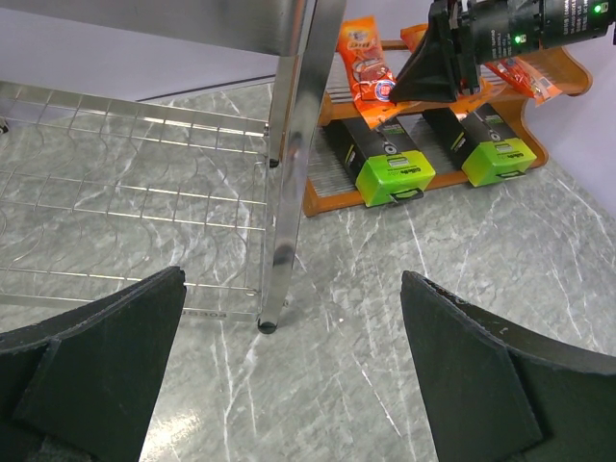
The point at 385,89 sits 0.440 meters from the camera.
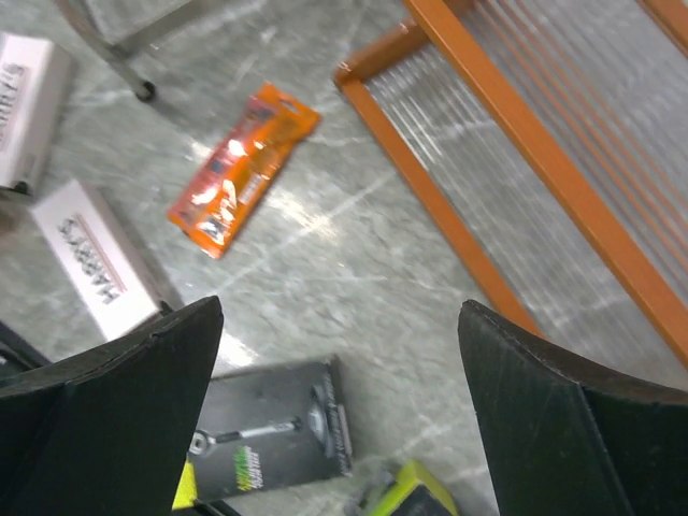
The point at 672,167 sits 0.416 meters from the camera.
